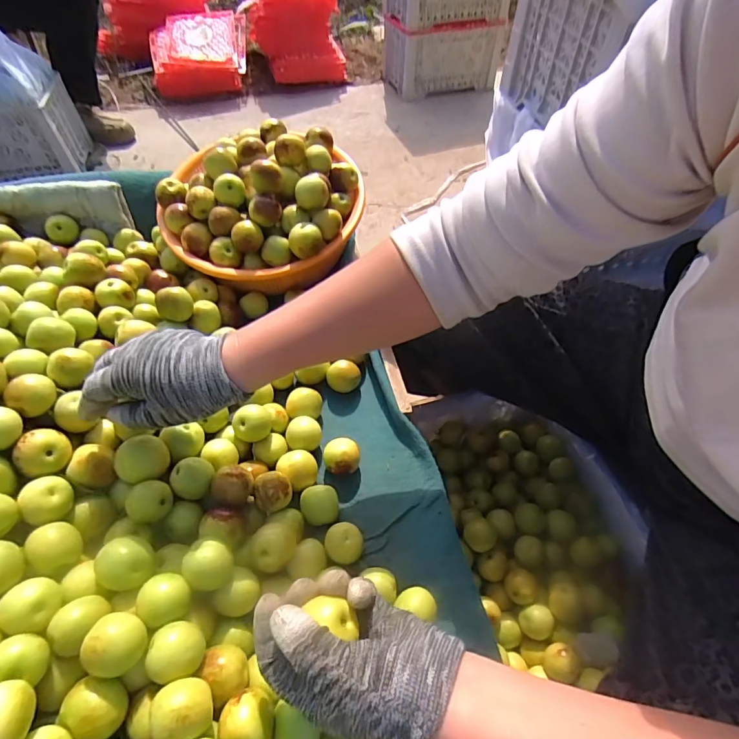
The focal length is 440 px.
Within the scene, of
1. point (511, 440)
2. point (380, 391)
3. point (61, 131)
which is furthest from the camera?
point (61, 131)

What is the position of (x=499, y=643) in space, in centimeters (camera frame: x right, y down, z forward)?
(15.5, 32.9, 52.9)

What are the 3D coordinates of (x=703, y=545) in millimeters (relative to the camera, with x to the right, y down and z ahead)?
(298, 157, 394)

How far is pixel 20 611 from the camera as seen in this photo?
11.66 inches

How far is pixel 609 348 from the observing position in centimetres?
48.5

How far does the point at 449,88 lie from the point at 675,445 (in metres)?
1.90

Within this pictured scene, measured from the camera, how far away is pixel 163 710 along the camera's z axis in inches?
10.59

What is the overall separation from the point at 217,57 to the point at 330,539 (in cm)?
222.7

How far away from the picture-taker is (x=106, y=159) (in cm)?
165.4

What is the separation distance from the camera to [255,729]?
28.3 centimetres

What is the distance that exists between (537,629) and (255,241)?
56.7 centimetres

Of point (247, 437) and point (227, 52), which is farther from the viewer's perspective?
point (227, 52)

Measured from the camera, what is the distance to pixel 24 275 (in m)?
0.49

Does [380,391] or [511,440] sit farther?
[511,440]

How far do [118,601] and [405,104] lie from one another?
202.5 cm

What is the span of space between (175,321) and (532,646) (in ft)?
1.86

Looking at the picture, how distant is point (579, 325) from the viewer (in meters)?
0.49

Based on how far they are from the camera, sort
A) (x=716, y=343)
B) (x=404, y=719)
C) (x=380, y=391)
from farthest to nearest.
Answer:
(x=380, y=391) > (x=716, y=343) > (x=404, y=719)

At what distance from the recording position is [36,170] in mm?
1491

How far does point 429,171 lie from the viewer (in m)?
1.49

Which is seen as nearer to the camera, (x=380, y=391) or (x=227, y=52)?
(x=380, y=391)

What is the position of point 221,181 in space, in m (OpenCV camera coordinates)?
(-0.174, -0.222, 0.521)

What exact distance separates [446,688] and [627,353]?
1.281ft
